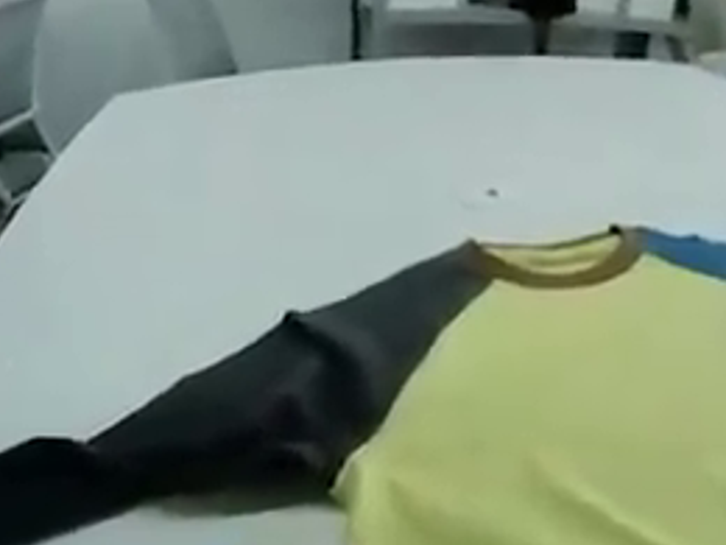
Of the two, the white table at 227,222 and point 87,336, the farther is the white table at 227,222.
For point 305,325 versus point 241,261, the deeper object is point 241,261.
Of point 157,521 and point 579,171, the one with the larger depth is point 579,171.
Comparing point 330,292 and point 568,378, the smaller distance from the camera belongs to point 568,378.
The direct distance between the white table at 227,222 and point 87,336 works out to 6 in.
